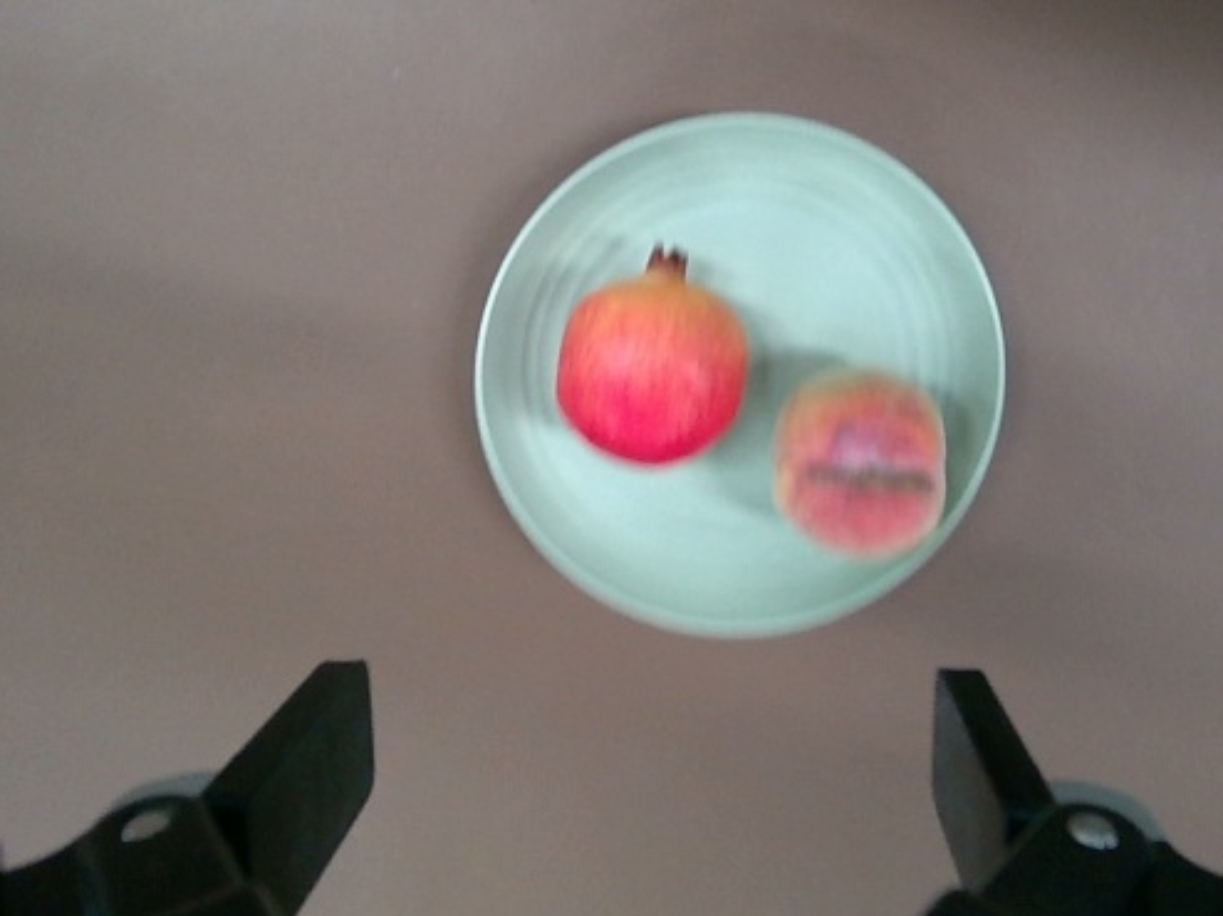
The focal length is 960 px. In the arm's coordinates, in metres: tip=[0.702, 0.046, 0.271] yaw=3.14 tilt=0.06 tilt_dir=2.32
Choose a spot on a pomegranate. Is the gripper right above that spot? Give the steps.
Pomegranate: at (654, 355)
Spot straight below the gripper: (667, 411)
Error right in the picture ≈ -0.004 m
Error up in the picture ≈ 0.022 m
Picture right, in the arm's axes = (cos(yaw), sin(yaw)) = (cos(3.14), sin(3.14)) = (-1.000, 0.002)
Picture up, in the arm's axes = (-sin(yaw), cos(yaw)) = (-0.002, -1.000)
Move = error right × picture right + error up × picture up = -0.004 × (-1.000, 0.002) + 0.022 × (-0.002, -1.000) = (0.004, -0.022) m
Target = tip + move = (0.702, 0.046) + (0.004, -0.022) = (0.706, 0.024) m
Length of the move = √(0.004² + (-0.022)²) = 0.022 m
Lined up (within 0.02 m)? 0.022 ≥ 0.02, so no
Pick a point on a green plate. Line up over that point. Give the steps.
Green plate: at (847, 268)
Spot straight below the gripper: (667, 411)
Error right in the picture ≈ 0.080 m
Error up in the picture ≈ 0.048 m
Picture right, in the arm's axes = (cos(yaw), sin(yaw)) = (cos(3.14), sin(3.14)) = (-1.000, 0.002)
Picture up, in the arm's axes = (-sin(yaw), cos(yaw)) = (-0.002, -1.000)
Move = error right × picture right + error up × picture up = 0.080 × (-1.000, 0.002) + 0.048 × (-0.002, -1.000) = (-0.080, -0.048) m
Target = tip + move = (0.702, 0.046) + (-0.080, -0.048) = (0.622, -0.002) m
Length of the move = √((-0.080)² + (-0.048)²) = 0.093 m
Lined up already (within 0.02 m)? 0.093 ≥ 0.02, so no
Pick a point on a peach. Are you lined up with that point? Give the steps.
Peach: at (857, 441)
Spot straight below the gripper: (667, 411)
Error right in the picture ≈ 0.073 m
Error up in the picture ≈ -0.015 m
Picture right, in the arm's axes = (cos(yaw), sin(yaw)) = (cos(3.14), sin(3.14)) = (-1.000, 0.002)
Picture up, in the arm's axes = (-sin(yaw), cos(yaw)) = (-0.002, -1.000)
Move = error right × picture right + error up × picture up = 0.073 × (-1.000, 0.002) + (-0.015) × (-0.002, -1.000) = (-0.073, 0.015) m
Target = tip + move = (0.702, 0.046) + (-0.073, 0.015) = (0.629, 0.061) m
Length of the move = √((-0.073)² + 0.015²) = 0.075 m
Lined up (within 0.02 m)? 0.075 ≥ 0.02, so no
